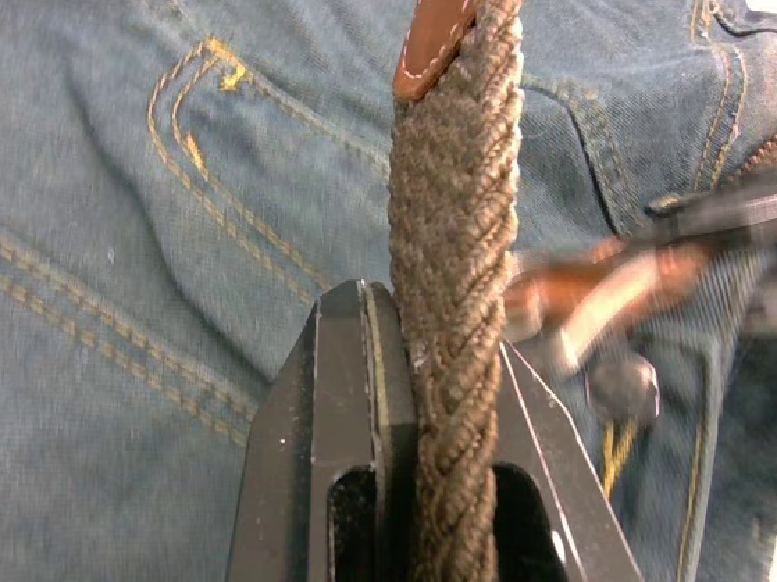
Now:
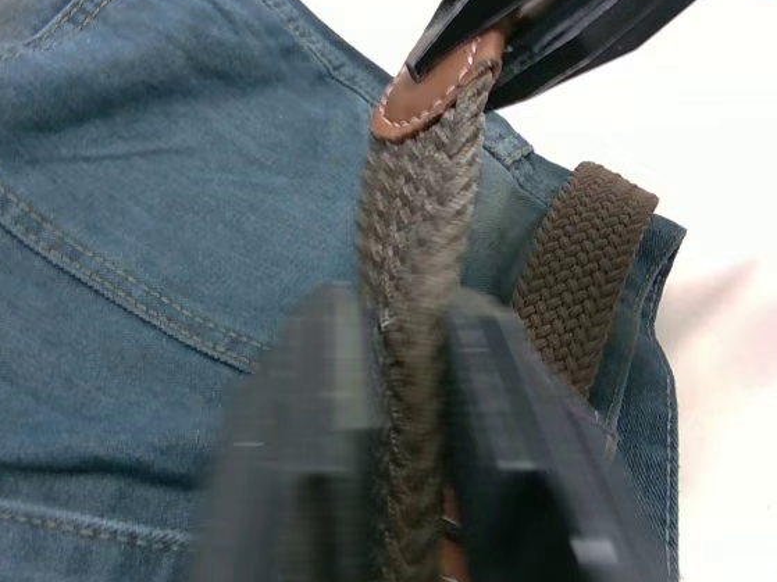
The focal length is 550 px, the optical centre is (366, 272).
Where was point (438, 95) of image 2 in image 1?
moved
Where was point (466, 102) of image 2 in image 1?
moved
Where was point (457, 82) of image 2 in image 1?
moved
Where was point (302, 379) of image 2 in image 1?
on the gripper
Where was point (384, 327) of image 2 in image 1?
on the gripper
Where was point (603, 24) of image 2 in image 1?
out of view
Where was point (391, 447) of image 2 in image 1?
on the gripper
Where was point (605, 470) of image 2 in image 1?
on the gripper
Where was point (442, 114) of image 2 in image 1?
moved
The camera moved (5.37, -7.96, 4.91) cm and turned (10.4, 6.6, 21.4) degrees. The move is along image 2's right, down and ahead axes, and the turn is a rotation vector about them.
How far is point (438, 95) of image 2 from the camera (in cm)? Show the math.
Match in image 1: it moved, so can't triangulate
Depth ≈ 9.2 cm
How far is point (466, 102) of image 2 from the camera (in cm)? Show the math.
Match in image 1: it moved, so can't triangulate
Depth ≈ 8.9 cm
